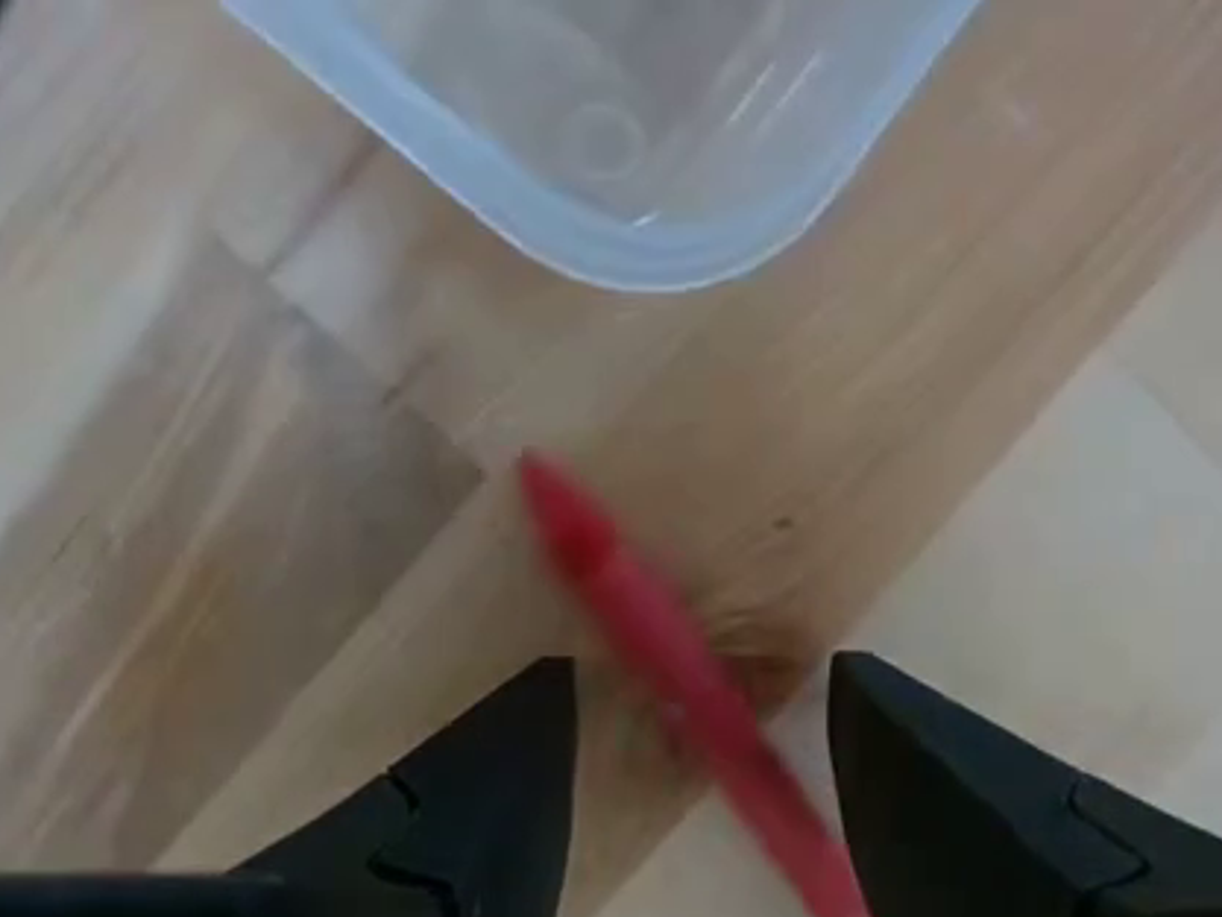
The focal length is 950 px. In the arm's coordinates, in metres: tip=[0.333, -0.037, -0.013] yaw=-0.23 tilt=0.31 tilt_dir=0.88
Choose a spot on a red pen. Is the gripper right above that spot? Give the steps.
Red pen: at (690, 707)
Where the gripper would land: (710, 702)
Error right in the picture ~ -0.003 m
Error up in the picture ~ 0.000 m
Picture right, in the arm's axes = (cos(yaw), sin(yaw)) = (cos(-0.23), sin(-0.23)) = (0.974, -0.228)
Picture up, in the arm's axes = (-sin(yaw), cos(yaw)) = (0.228, 0.974)
Move = error right * picture right + error up * picture up = -0.003 * (0.974, -0.228) + 0.000 * (0.228, 0.974) = (-0.003, 0.001) m
New position = tip + move = (0.333, -0.037) + (-0.003, 0.001) = (0.330, -0.036) m
Distance to move = sqrt((-0.003)**2 + 0.001**2) = 0.003 m
Lined up (within 0.02 m)? 0.003 < 0.02, so yes
